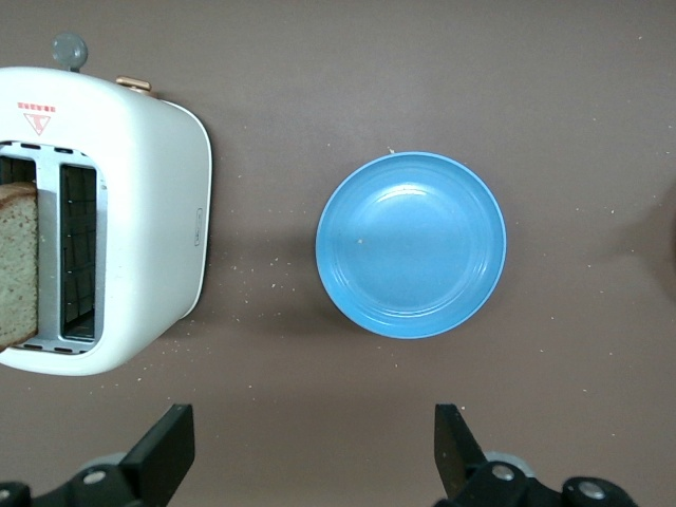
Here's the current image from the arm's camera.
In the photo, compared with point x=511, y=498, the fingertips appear higher.
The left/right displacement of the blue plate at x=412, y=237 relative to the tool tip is 3.4 inches to the right.
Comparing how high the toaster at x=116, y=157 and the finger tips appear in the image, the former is higher.
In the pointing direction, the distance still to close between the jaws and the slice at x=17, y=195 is 4.4 inches.
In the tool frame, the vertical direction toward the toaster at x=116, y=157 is up.
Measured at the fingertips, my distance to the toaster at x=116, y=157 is 8.8 inches.
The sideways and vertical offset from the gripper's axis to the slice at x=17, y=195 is 8.0 inches to the left and 3.7 inches up.
